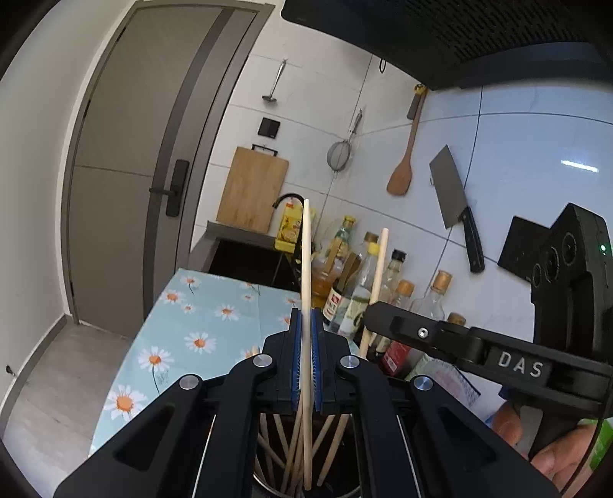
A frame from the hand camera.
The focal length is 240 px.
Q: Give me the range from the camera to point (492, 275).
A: 31.3 centimeters
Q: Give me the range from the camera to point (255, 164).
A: 101.9 centimeters
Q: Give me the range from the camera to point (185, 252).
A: 110.7 centimeters
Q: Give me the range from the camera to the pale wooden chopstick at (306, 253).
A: 14.0 centimeters
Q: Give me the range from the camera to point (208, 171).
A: 99.8 centimeters
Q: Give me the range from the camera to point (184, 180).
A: 98.6 centimeters
